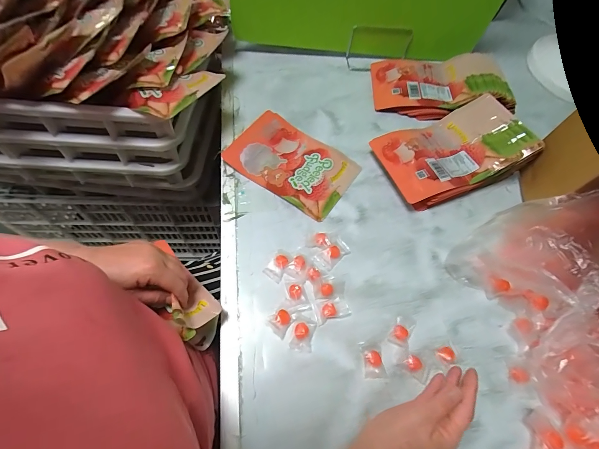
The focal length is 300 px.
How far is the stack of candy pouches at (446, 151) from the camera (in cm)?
57.4
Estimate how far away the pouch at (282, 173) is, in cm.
57.5
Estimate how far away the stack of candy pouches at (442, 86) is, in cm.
67.5
